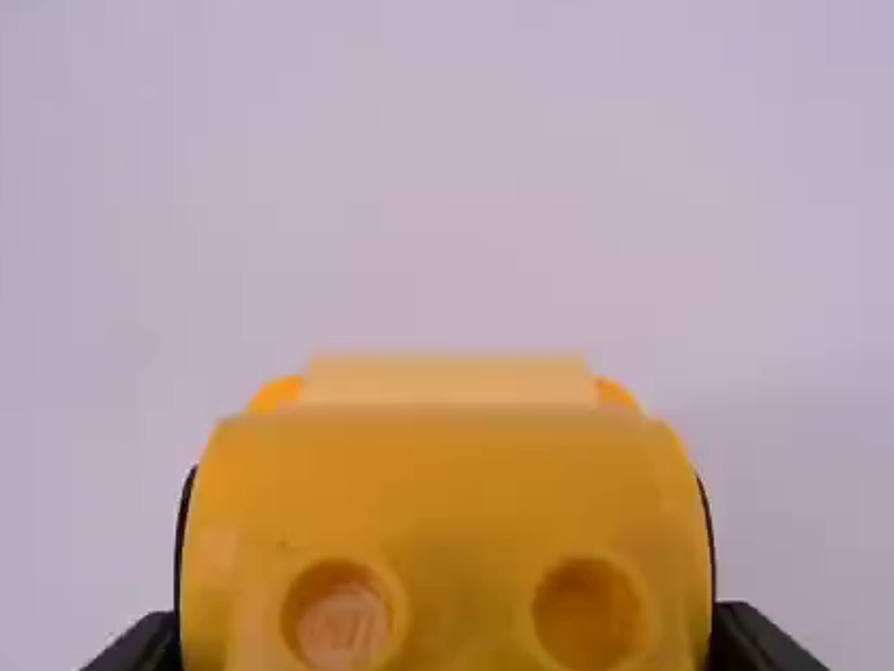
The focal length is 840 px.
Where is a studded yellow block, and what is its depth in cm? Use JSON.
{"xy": [444, 556], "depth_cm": 6.8}
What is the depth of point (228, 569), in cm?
7.1
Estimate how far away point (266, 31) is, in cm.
22.9
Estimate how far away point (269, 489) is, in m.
0.073
